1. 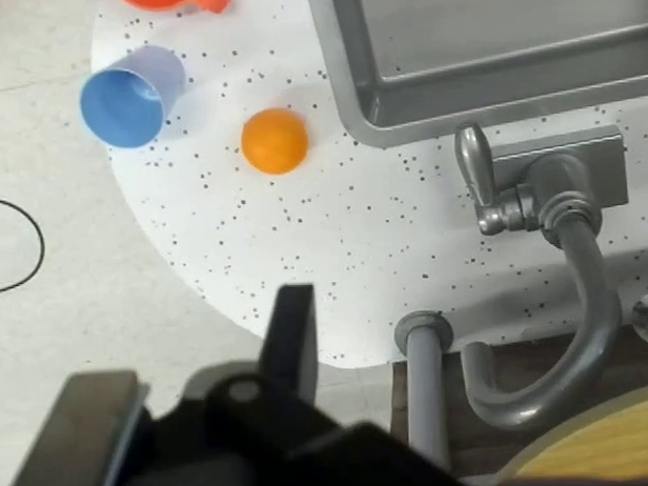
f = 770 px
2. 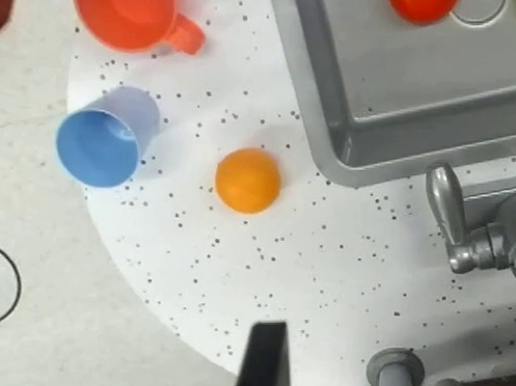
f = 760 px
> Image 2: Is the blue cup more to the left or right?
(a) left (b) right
a
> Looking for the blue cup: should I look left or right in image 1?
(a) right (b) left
b
